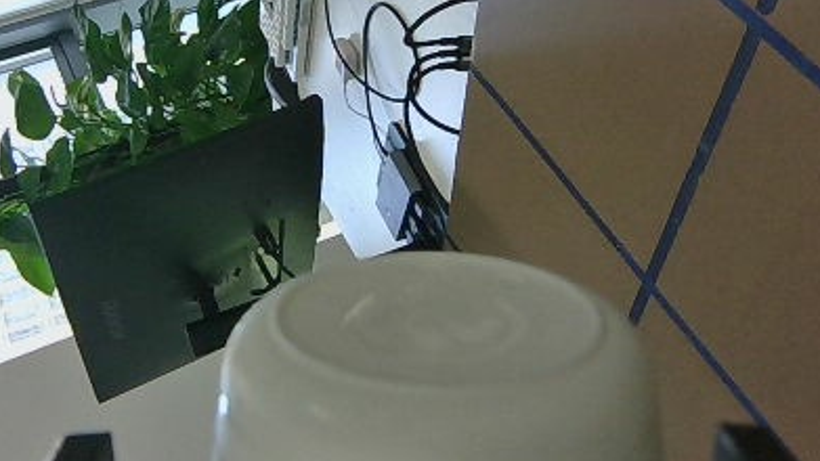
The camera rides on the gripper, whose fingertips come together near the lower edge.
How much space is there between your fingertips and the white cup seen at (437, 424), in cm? 4.5 cm
